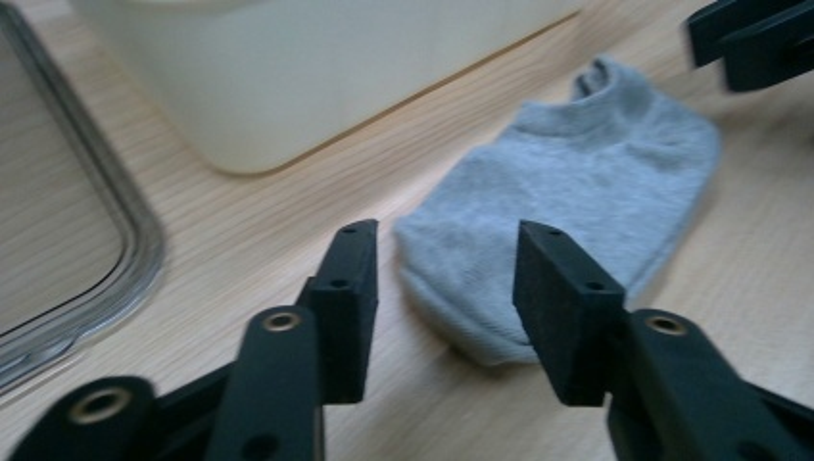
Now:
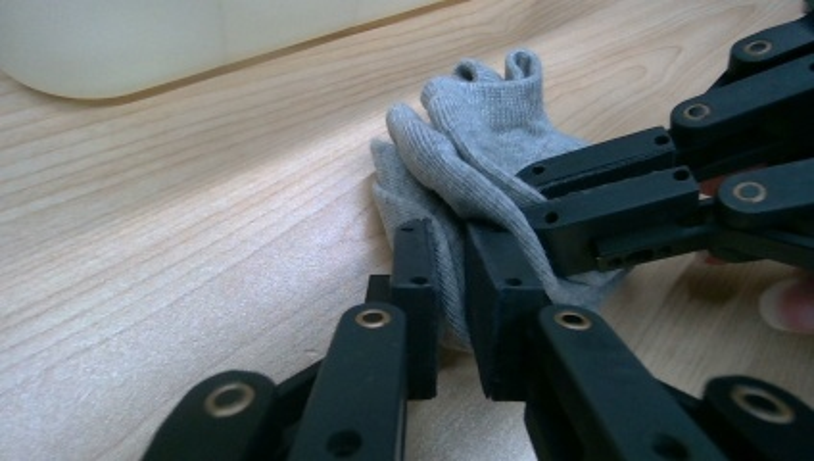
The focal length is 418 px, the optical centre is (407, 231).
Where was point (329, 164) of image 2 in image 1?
[428, 194]
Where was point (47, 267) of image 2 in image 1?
[255, 286]
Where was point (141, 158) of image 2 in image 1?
[297, 207]
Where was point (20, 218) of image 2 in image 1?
[232, 256]
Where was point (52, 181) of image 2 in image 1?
[246, 230]
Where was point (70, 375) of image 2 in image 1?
hidden
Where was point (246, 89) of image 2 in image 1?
[358, 148]
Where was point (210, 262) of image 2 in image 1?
hidden
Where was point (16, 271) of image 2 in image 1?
[238, 290]
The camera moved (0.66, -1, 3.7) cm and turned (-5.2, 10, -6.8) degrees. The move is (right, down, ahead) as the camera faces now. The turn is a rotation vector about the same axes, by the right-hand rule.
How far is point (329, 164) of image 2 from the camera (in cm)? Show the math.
In image 1: (428, 194)
Lens distortion: small
With the camera's turn undone = (428, 194) rotated by (5.2, -10, 6.8) degrees = (361, 153)
Disparity in x = 361 − 329 = 32 px
Pixels from centre = 361 − 407 = -46 px
Depth = (focal length × move right − pixels from centre × move ahead) ÷ disparity = (418 × 0.66 − (-46) × 3.7) ÷ 32 = (275.88 − (-170.2)) ÷ 32 = 446.08 ÷ 32 = 13.9 cm
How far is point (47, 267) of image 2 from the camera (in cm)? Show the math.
In image 1: (255, 286)
Lens distortion: small
With the camera's turn undone = (255, 286) rotated by (5.2, -10, 6.8) degrees = (163, 226)
Disparity in x = 163 − 47 = 116 px
Pixels from centre = 163 − 407 = -244 px
Depth = (focal length × move right − pixels from centre × move ahead) ÷ disparity = (418 × 0.66 − (-244) × 3.7) ÷ 116 = (275.88 − (-902.8)) ÷ 116 = 1178.68 ÷ 116 = 10.2 cm
